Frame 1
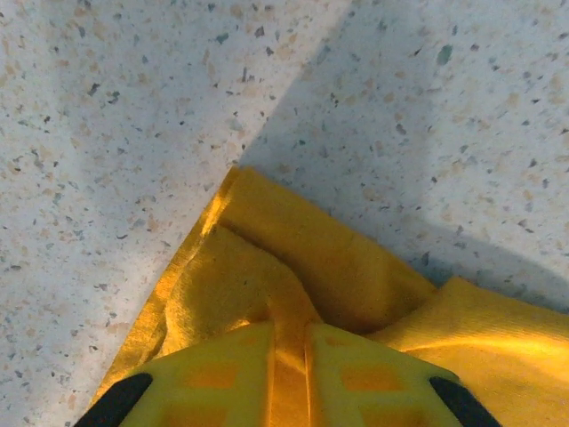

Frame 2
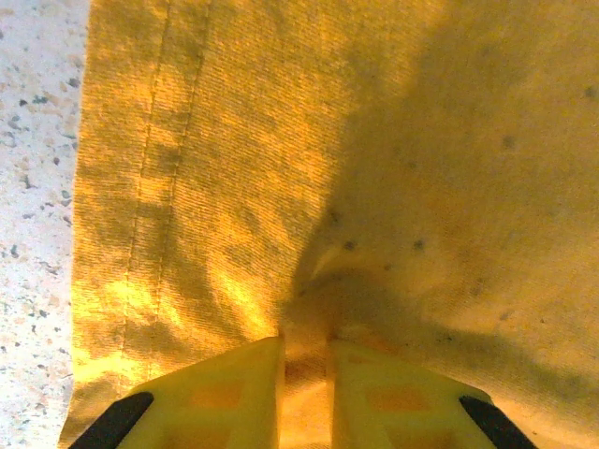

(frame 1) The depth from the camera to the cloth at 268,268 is 9 cm.
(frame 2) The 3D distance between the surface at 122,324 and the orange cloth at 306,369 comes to 5 cm.
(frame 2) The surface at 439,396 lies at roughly 6 cm from the camera.
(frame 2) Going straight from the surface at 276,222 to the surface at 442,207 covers 4 cm.
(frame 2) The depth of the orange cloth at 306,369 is 9 cm.
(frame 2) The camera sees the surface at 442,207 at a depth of 8 cm.
